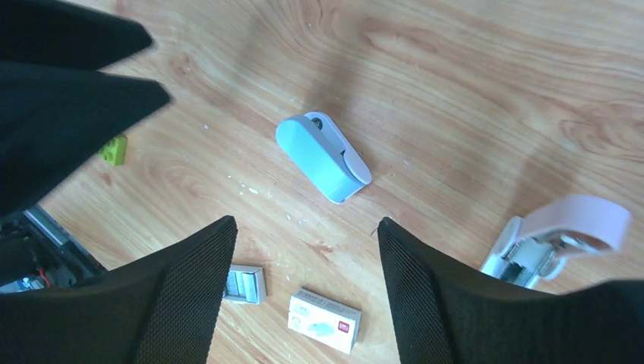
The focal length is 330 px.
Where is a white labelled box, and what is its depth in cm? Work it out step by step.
Location: (324, 319)
Edge pixels: (288, 306), (357, 334)
Apparent size = √((357 − 288)² + (334 − 306)²) = 74 px
Physical size ≈ 5.7 cm
Depth = focal length × physical size / apparent size = 330 × 5.7 / 74 = 25.4 cm
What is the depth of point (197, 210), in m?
0.308
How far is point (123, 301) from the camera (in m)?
0.064
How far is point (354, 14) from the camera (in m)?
0.211
